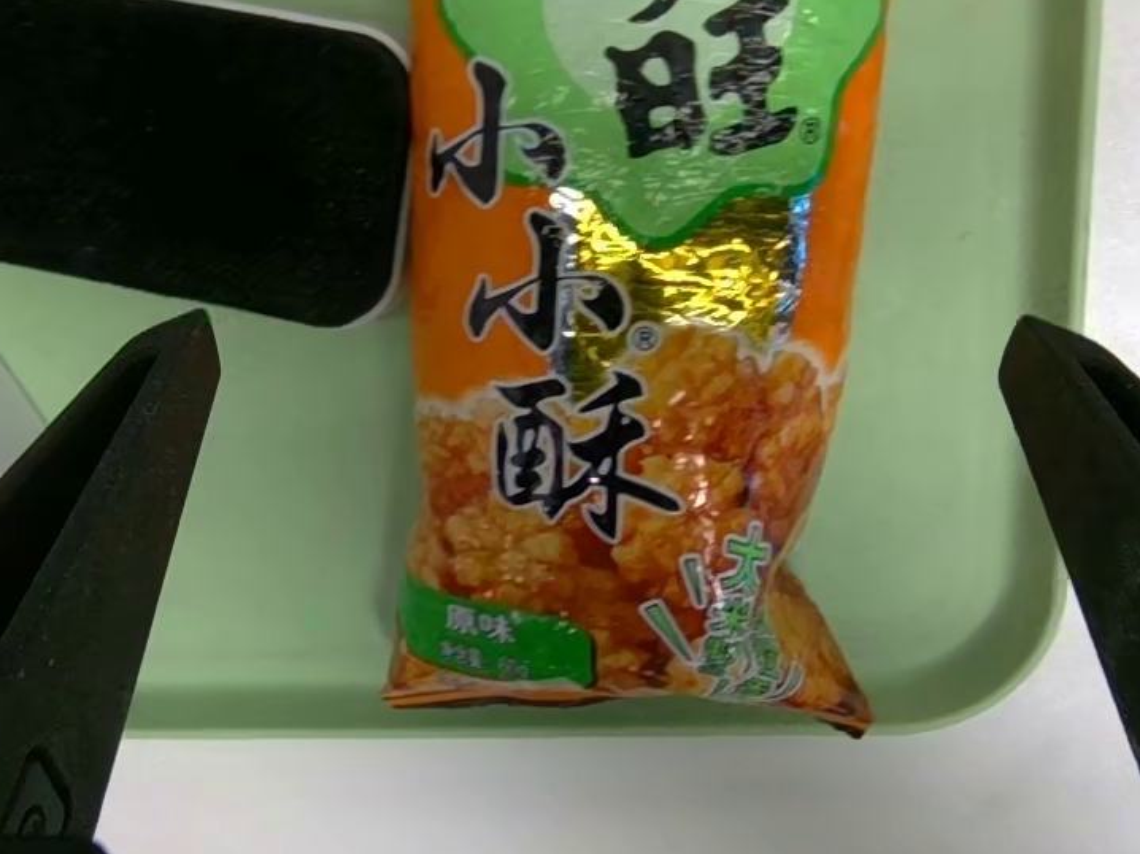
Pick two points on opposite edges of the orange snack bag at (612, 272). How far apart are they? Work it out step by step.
Actual size ≈ 7.7 cm
Edge pixels: (411, 270), (853, 275)
Size in pixels = √((853 − 411)² + (275 − 270)²) = 442 px
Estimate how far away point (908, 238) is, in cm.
20.9
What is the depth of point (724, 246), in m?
0.17
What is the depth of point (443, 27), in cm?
17.0
